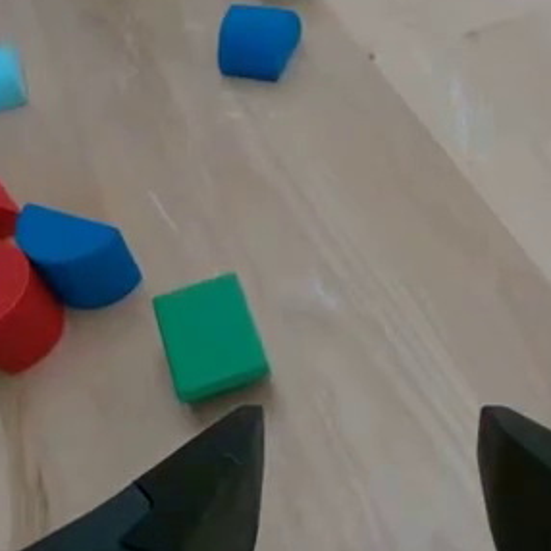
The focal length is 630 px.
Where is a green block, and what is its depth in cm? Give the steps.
Position in the image: (207, 334)
Endpoints: (164, 352), (255, 325)
Apparent size = sqrt((255 - 164)**2 + (352 - 325)**2) = 95 px
Actual size ~ 3.0 cm
Distance = focal length * actual size / apparent size = 630 * 3.0 / 95 = 19.9 cm
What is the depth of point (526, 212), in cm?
24.5
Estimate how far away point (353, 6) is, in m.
0.322
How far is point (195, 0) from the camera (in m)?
0.333
